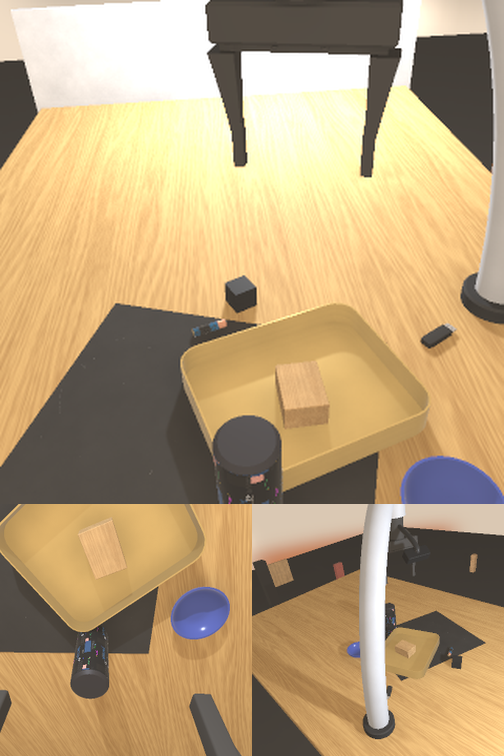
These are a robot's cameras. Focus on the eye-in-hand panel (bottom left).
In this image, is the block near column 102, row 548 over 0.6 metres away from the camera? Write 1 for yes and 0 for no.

0

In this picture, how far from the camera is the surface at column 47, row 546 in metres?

0.363 metres.

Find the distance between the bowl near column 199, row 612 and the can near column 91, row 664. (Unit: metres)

0.212 metres.

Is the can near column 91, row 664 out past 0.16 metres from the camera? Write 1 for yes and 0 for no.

1

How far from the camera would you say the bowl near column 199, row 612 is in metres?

0.437 metres.

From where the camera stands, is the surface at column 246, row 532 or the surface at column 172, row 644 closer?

The surface at column 246, row 532.

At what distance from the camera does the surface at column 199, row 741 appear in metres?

0.623 metres.

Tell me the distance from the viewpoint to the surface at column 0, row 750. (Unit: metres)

0.594 metres.

